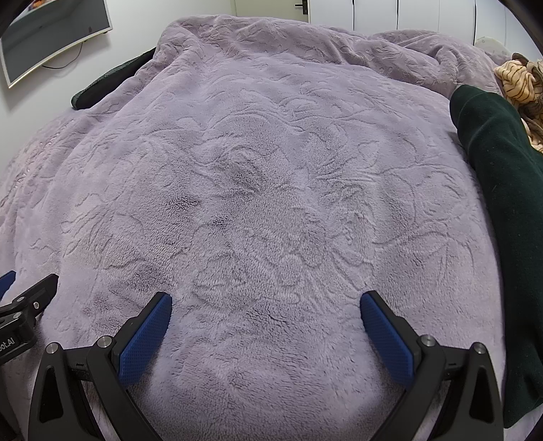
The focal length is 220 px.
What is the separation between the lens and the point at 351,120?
154 millimetres

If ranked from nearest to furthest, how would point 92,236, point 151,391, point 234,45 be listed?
point 151,391
point 92,236
point 234,45

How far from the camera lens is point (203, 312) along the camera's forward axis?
0.094 metres

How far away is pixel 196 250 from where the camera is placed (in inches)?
4.21

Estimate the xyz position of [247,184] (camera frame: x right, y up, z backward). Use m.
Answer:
(-0.014, 0.021, -0.124)

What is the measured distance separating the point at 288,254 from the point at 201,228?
0.154ft

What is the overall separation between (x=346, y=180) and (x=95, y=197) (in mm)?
177

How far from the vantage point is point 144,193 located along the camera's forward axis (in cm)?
12.1

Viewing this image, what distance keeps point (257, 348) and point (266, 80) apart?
22.2 centimetres

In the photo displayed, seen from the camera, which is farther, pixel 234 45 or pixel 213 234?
pixel 234 45

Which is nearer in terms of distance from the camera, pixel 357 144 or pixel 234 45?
pixel 357 144

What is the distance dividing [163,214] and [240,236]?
4.7 cm

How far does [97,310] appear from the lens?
0.084 metres

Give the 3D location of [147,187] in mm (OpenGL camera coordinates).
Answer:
(-78, 21, -123)

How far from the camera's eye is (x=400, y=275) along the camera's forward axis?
97 mm

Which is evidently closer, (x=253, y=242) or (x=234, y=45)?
(x=253, y=242)

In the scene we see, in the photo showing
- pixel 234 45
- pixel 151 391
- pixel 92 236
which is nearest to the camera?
pixel 151 391

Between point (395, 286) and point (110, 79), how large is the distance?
0.531 m

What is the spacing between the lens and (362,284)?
100 millimetres

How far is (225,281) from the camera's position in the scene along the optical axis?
0.099 metres

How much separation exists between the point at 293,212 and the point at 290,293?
4.2 cm

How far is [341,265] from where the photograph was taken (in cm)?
10.4

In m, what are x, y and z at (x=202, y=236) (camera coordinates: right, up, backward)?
(-0.036, -0.009, -0.110)
